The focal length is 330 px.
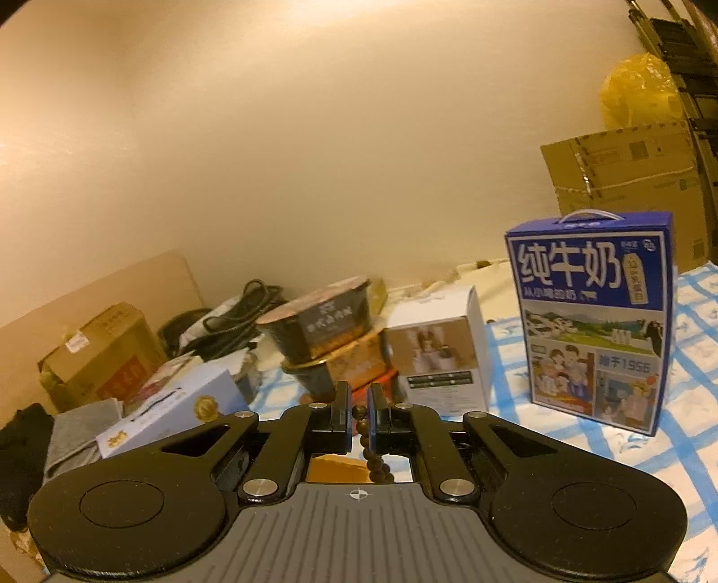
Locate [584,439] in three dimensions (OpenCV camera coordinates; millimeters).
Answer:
(311, 178, 359)

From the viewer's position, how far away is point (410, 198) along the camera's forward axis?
1.207m

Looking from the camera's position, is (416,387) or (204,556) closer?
(204,556)

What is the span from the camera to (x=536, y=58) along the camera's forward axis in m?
0.859

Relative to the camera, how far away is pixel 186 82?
1164 millimetres

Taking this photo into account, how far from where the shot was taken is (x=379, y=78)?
3.417 feet

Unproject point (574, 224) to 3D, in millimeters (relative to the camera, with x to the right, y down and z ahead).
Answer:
(256, -101, 327)

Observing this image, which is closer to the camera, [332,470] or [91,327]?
[332,470]

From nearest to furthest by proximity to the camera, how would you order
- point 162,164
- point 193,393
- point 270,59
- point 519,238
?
point 519,238, point 193,393, point 270,59, point 162,164

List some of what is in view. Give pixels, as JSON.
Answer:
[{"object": "bead necklace", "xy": [375, 462]}]

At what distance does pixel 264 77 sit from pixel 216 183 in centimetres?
51.7

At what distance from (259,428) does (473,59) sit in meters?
1.357

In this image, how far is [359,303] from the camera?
1.830 ft

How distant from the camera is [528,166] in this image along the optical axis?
105.1cm

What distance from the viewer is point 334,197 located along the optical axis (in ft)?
4.147

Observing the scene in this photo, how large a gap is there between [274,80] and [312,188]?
1.662 ft

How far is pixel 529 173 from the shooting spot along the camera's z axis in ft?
3.478

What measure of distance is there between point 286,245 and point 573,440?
1.257 m
